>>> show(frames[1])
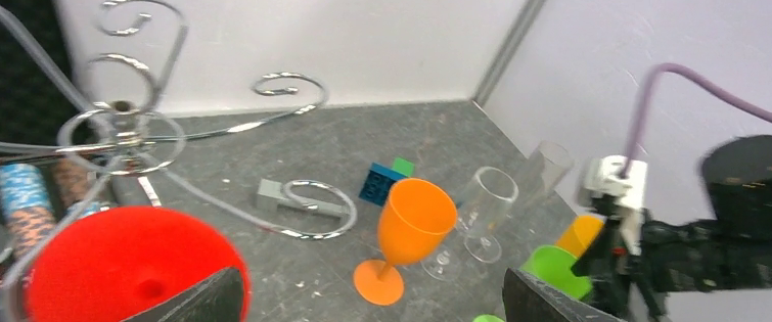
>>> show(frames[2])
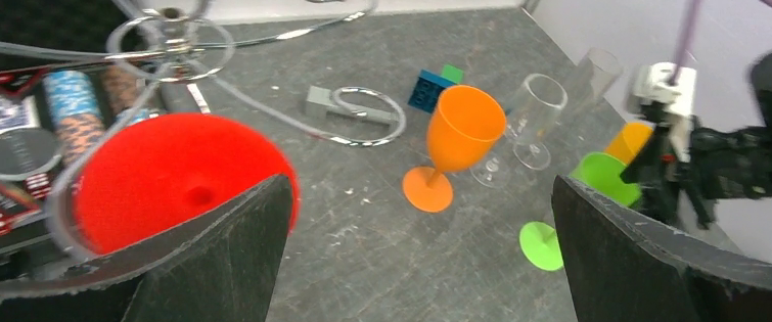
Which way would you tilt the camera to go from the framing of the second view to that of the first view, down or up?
Up.
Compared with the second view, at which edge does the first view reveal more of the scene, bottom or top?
Top.
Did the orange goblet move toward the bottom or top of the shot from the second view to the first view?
Bottom.
